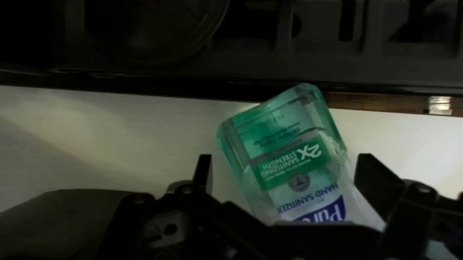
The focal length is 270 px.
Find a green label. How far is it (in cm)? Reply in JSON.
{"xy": [306, 156], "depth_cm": 14.8}
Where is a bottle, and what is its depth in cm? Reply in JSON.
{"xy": [280, 140], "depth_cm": 15.0}
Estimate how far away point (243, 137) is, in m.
0.15
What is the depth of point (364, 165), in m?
0.15
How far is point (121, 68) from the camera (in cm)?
18.0
